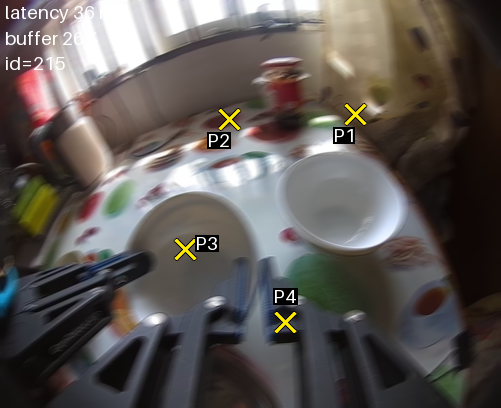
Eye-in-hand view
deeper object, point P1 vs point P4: point P1
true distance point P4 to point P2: 45 cm
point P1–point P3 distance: 48 cm
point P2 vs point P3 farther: point P2
